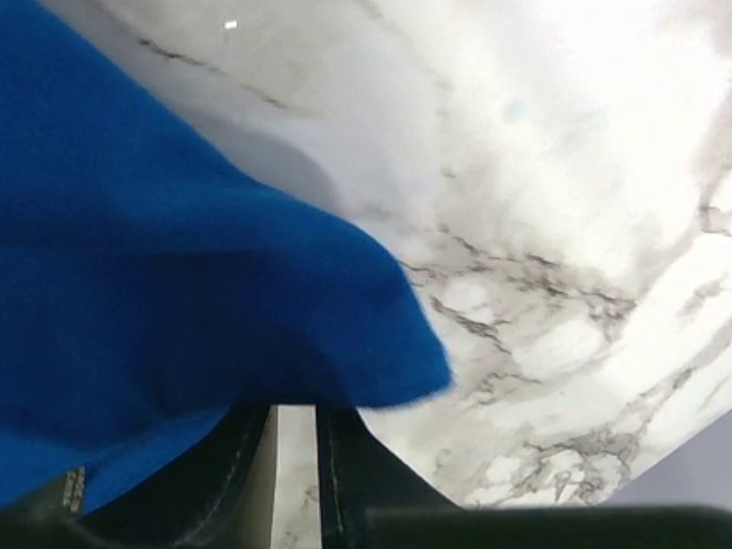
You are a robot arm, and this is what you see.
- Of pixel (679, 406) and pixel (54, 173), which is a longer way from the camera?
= pixel (679, 406)
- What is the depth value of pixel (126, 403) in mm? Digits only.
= 137
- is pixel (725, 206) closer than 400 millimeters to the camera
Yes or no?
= Yes.
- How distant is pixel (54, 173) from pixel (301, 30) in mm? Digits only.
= 42
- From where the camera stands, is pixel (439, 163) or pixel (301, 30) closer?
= pixel (301, 30)
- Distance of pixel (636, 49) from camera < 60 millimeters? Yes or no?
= No.
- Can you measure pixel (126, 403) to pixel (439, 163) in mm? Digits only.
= 80
